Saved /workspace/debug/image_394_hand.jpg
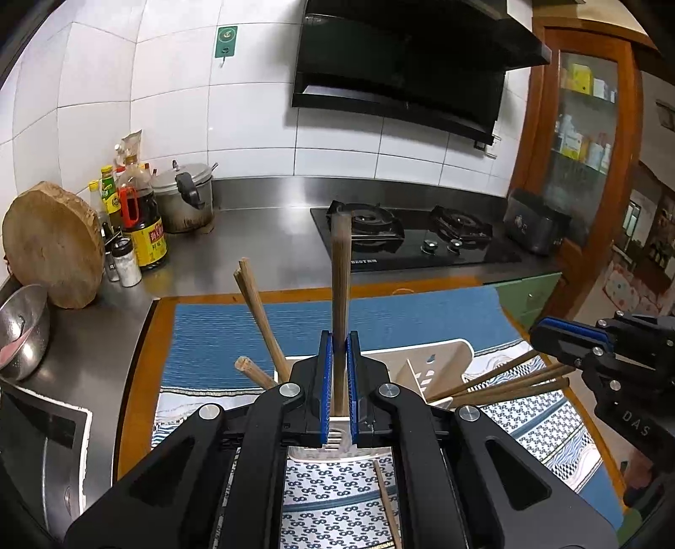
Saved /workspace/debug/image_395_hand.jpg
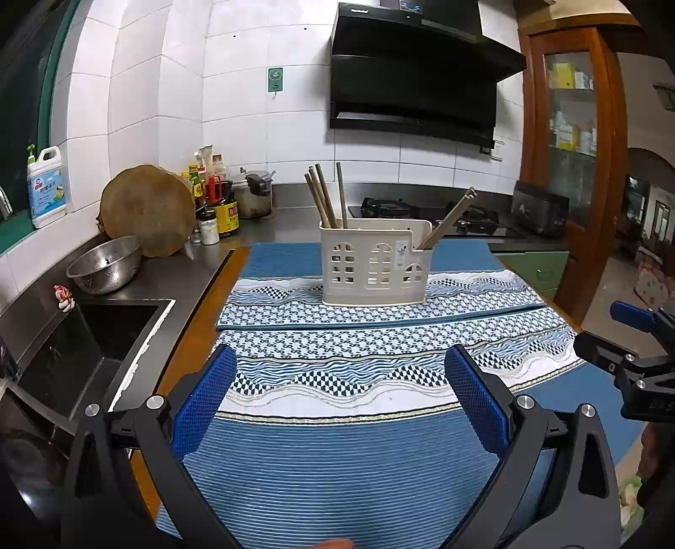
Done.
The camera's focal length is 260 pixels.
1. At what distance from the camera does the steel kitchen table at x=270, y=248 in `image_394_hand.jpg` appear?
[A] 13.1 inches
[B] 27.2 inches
B
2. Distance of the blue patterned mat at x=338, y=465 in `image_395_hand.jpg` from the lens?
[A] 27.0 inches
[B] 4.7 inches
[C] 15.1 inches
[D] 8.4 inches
D
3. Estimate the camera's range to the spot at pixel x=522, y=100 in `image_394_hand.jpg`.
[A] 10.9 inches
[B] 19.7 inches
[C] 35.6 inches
C
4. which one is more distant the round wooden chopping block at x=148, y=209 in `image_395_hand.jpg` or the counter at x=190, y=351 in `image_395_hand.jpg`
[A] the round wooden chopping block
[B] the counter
A
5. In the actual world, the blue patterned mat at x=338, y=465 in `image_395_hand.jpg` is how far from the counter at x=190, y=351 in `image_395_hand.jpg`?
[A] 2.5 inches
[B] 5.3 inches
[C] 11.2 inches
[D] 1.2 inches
C
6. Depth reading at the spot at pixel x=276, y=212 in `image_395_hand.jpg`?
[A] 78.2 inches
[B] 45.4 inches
B
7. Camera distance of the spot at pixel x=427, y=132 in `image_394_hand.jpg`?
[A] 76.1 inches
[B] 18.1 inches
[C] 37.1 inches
C
